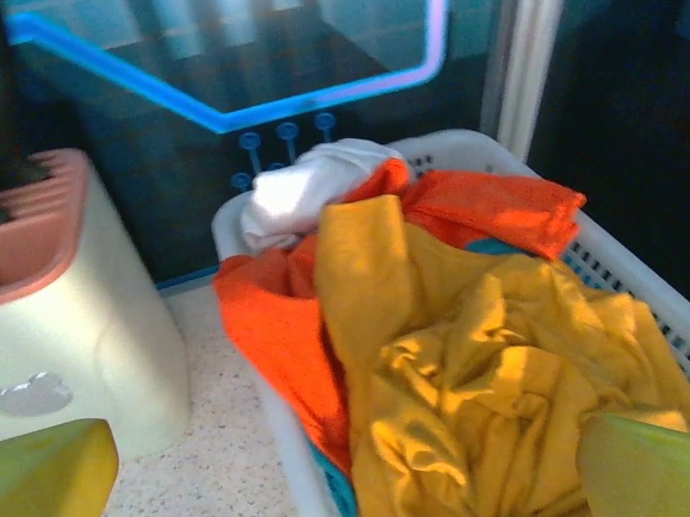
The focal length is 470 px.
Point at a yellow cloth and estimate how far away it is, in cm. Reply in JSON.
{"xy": [478, 359], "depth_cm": 24.7}
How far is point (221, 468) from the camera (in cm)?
35.5
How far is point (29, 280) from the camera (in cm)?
22.7
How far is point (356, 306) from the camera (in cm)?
29.1
